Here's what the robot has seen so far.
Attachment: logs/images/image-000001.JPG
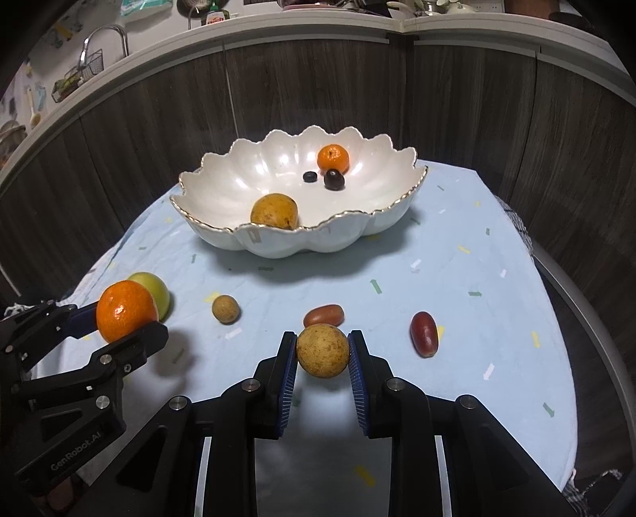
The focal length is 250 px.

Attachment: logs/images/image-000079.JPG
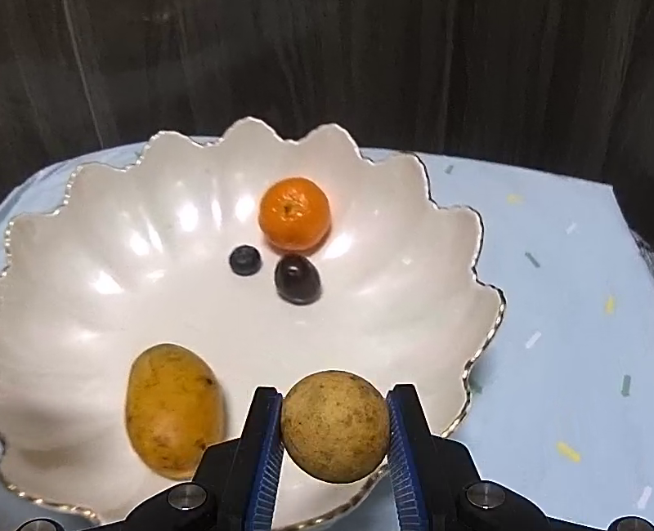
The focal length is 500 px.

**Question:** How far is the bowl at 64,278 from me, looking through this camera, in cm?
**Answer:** 29.5 cm.

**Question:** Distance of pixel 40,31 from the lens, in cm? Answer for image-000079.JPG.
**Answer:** 40.3 cm.

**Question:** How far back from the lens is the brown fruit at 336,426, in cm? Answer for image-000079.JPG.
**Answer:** 10.2 cm.

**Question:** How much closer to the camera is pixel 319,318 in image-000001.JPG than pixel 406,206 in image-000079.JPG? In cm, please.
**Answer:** 13.1 cm.

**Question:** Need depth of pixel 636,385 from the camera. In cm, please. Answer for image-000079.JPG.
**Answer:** 24.8 cm.

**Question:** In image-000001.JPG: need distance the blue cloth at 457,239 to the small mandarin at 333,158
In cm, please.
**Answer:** 19.7 cm.

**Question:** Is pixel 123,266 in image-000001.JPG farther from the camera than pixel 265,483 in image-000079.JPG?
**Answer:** Yes.

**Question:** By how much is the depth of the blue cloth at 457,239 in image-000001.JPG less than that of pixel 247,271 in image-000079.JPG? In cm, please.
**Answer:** 8.4 cm.

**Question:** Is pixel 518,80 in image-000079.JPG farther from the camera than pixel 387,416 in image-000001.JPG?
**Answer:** Yes.

